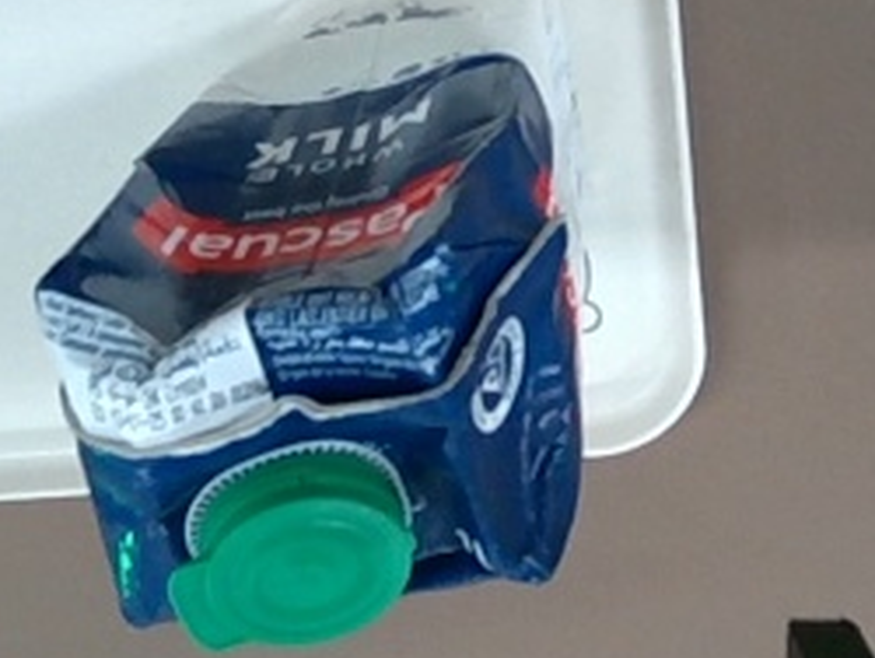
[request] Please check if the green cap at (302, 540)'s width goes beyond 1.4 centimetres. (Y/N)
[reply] Y
